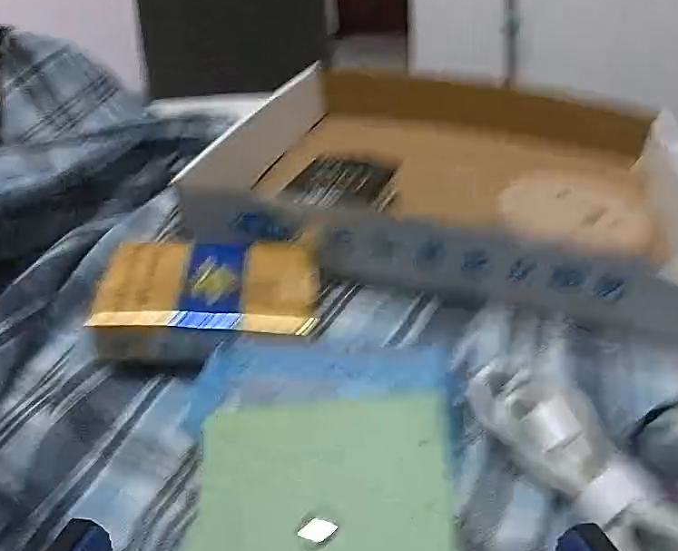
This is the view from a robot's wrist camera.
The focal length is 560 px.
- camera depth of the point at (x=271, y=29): 102.3 cm.
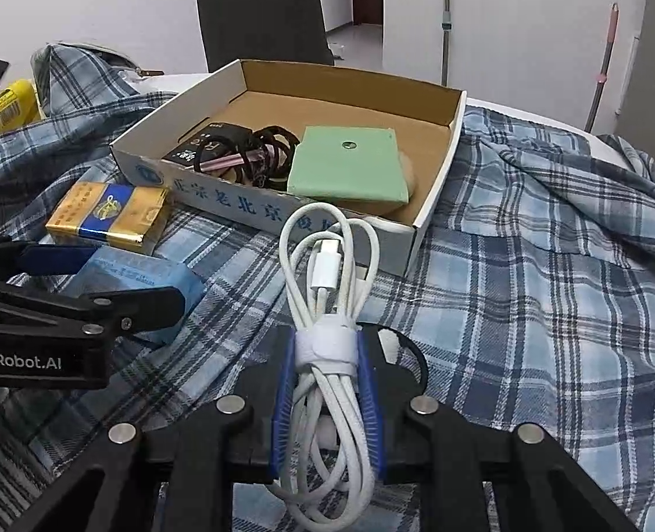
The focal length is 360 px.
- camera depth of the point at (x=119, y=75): 29.5 cm.
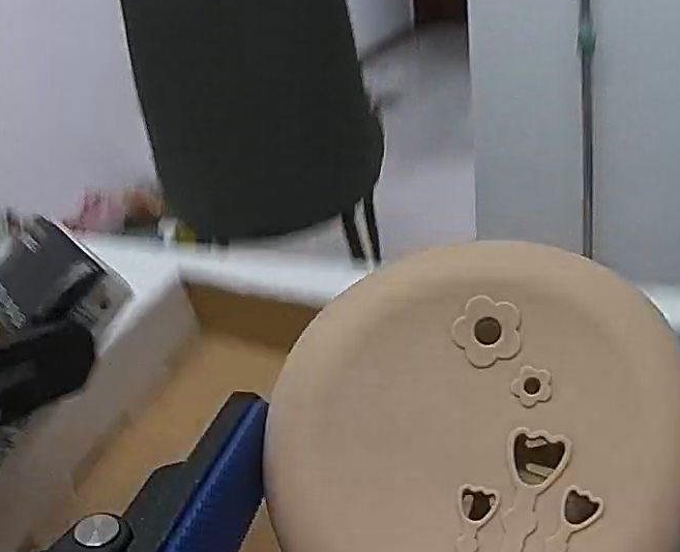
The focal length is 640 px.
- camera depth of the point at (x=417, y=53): 361.9 cm.
